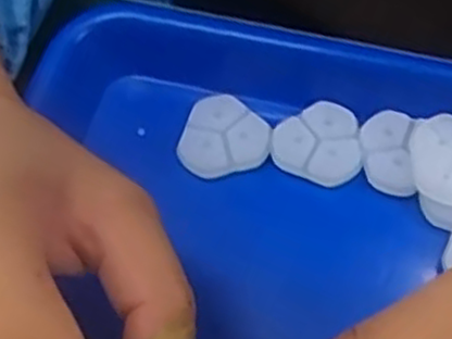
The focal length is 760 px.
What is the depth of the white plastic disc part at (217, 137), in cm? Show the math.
Endpoints: (176, 145), (270, 145)
Real size ~ 3.8 cm
Size in pixels = 270 - 176 = 94 px
Depth = focal length * real size / size in pixels = 760 * 3.8 / 94 = 30.7 cm
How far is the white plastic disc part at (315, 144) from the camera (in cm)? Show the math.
Endpoints: (269, 150), (361, 150)
Real size ~ 3.7 cm
Size in pixels = 361 - 269 = 92 px
Depth = focal length * real size / size in pixels = 760 * 3.7 / 92 = 30.6 cm
